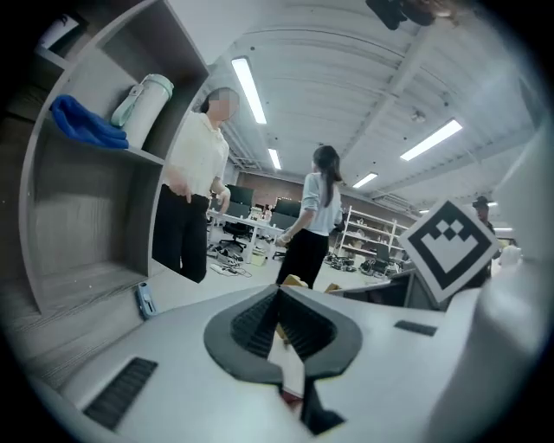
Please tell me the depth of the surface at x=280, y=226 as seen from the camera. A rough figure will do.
2.2 m
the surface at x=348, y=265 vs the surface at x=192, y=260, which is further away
The surface at x=348, y=265
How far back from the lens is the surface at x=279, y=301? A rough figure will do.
0.1 m
